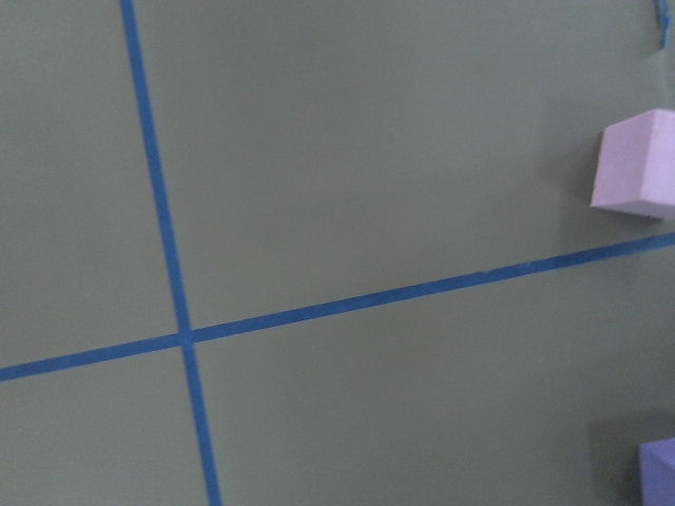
The surface at column 124, row 23 lies at roughly 14 inches from the camera.
Along the camera's viewing axis, the surface at column 139, row 109 is 15 inches out.
Measured from the camera, the surface at column 252, row 473 is 15 inches away.
The surface at column 55, row 54 is at a depth of 14 inches.
